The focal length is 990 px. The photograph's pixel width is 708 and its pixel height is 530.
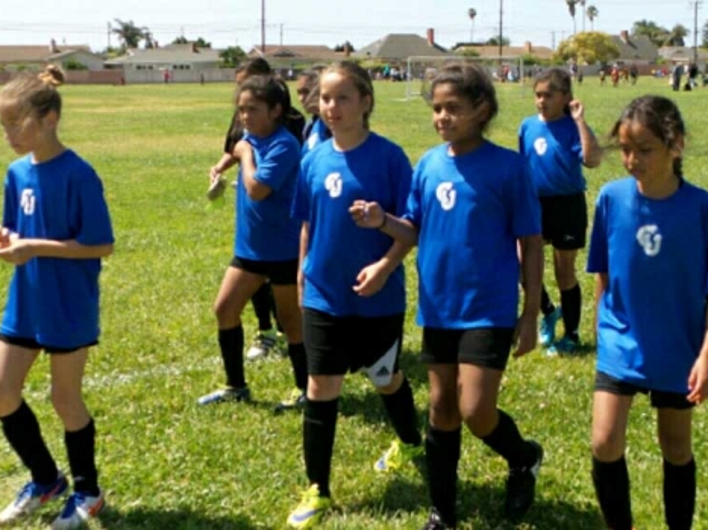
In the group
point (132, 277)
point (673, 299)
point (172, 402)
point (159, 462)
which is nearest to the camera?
point (673, 299)

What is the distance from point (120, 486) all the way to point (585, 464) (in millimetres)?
2274

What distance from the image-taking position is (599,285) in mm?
3789

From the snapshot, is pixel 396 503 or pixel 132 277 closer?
pixel 396 503

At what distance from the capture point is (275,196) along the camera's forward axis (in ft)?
18.3

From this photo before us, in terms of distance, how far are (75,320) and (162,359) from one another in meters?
2.84

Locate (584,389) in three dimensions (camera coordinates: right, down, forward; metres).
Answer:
(1.40, 0.76, 6.03)

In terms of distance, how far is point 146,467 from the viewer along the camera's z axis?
16.4ft

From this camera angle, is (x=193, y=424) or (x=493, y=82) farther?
(x=193, y=424)

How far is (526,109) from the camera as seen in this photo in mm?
34790

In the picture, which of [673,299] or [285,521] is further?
[285,521]

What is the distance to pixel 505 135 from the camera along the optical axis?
2430cm

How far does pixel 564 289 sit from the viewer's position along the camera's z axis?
6.99m

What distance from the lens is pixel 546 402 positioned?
5.79 meters

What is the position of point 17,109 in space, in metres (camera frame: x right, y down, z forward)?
(-1.37, -0.63, 4.06)

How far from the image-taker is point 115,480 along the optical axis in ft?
15.9

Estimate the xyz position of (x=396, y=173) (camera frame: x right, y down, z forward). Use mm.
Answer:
(180, -388, 4206)

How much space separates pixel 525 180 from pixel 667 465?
48.2 inches

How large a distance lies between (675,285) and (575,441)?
189 centimetres

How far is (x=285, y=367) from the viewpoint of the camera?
668 cm

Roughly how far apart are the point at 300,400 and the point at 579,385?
1.72 meters

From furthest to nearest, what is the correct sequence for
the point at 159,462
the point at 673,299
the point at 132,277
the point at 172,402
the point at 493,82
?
1. the point at 132,277
2. the point at 172,402
3. the point at 159,462
4. the point at 493,82
5. the point at 673,299

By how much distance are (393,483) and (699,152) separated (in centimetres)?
1661
